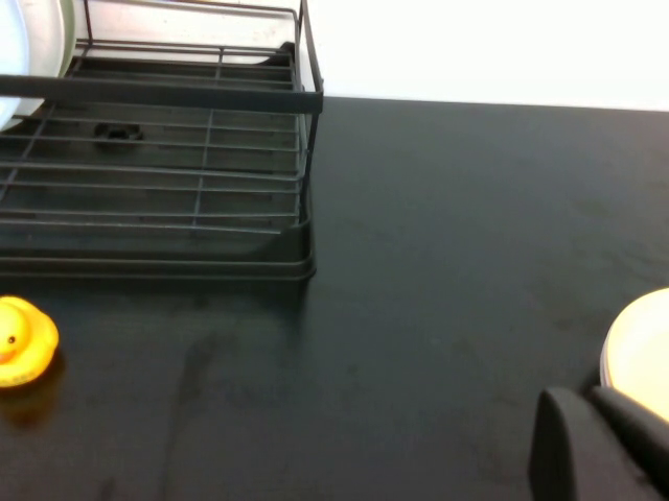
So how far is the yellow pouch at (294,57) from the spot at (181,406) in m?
Not in this picture
